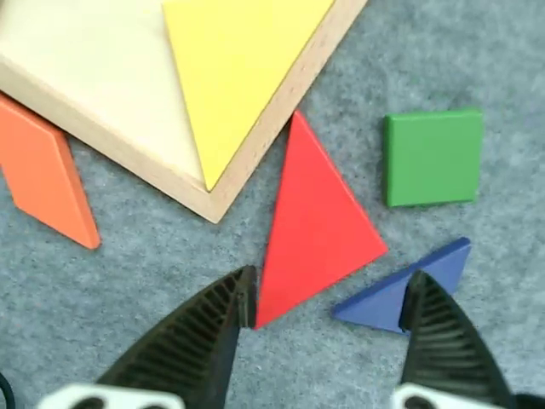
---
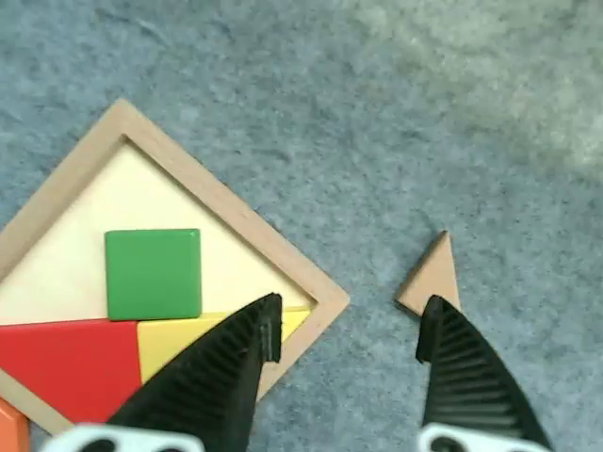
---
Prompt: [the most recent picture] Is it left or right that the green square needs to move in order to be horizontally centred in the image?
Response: Right

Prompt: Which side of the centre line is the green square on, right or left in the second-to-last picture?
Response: Right

